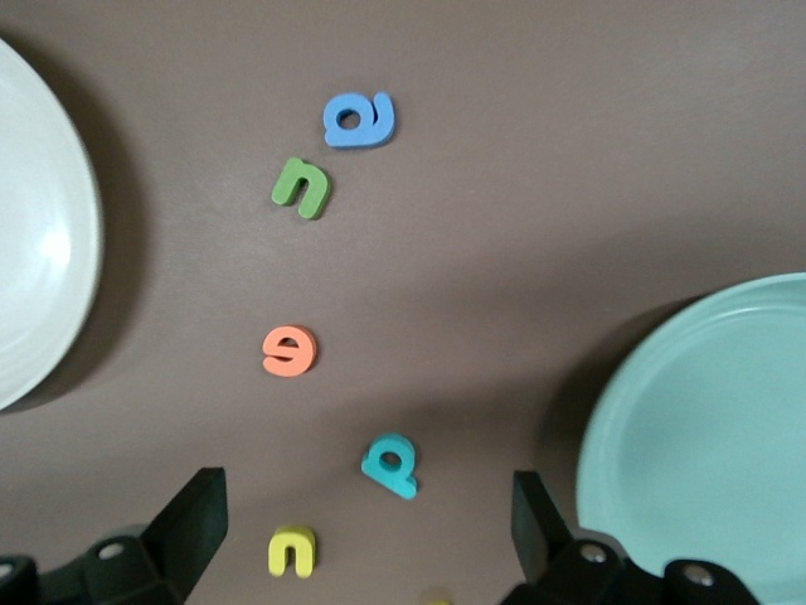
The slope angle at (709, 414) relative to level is 4°.
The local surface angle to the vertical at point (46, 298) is 76°.
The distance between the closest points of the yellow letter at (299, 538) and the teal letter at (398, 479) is 4.5 cm.
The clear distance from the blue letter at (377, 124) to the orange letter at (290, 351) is 8.8 cm.
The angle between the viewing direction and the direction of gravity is 6°.
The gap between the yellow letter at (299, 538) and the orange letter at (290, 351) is 8.3 cm.
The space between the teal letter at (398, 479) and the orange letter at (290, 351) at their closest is 5.0 cm.
